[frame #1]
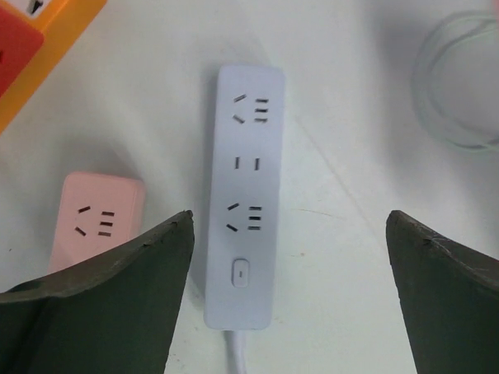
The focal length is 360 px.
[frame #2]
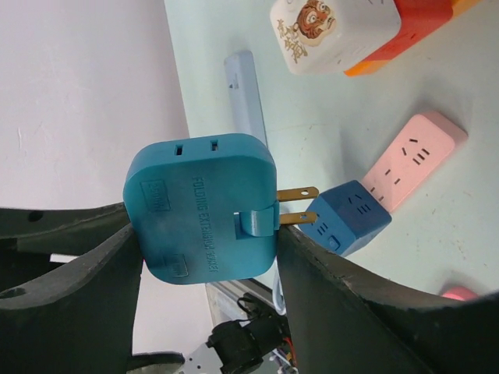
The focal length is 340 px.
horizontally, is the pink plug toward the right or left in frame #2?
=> right
